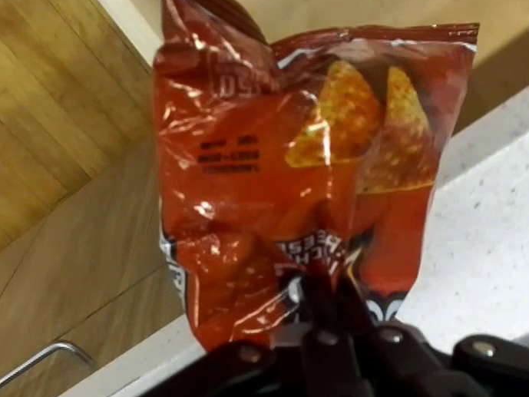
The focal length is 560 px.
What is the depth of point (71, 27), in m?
1.010
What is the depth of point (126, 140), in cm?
111.1
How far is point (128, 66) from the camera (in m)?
1.042
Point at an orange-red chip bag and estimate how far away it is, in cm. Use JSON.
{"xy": [307, 120], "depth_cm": 14.5}
